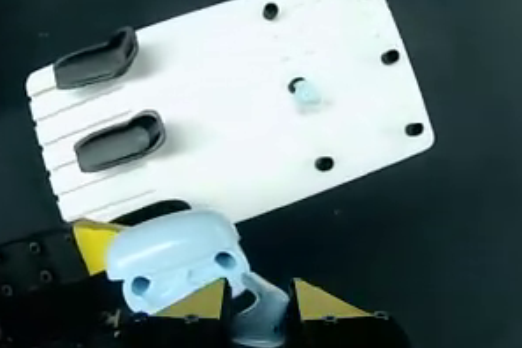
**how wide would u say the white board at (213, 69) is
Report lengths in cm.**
16.0 cm, roughly.

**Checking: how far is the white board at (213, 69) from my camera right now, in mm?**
Around 266 mm.

